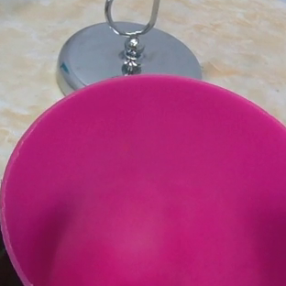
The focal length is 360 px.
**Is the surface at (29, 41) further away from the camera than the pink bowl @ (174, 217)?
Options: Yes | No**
Yes

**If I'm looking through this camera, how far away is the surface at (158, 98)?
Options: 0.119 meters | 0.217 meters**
0.119 meters

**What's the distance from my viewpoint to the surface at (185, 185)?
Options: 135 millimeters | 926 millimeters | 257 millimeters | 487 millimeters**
135 millimeters

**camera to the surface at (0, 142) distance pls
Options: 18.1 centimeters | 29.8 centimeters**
29.8 centimeters

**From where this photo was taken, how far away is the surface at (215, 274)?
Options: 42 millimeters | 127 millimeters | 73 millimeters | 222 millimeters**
127 millimeters

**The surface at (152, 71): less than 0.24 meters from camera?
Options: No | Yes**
No

